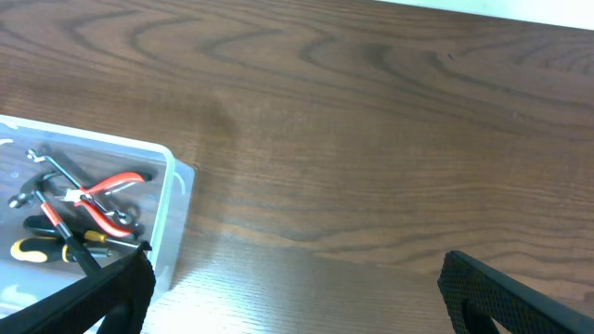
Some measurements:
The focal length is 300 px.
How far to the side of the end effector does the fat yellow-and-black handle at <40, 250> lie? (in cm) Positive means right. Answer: -30.0
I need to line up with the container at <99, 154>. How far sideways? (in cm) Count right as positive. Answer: -25.9
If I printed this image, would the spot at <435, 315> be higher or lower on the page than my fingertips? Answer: lower
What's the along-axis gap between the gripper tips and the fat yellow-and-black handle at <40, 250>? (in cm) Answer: 20.4
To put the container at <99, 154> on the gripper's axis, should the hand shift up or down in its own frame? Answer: down
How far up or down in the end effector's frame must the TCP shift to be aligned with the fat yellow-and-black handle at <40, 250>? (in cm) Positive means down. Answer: 16.5
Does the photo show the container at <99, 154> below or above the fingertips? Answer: above
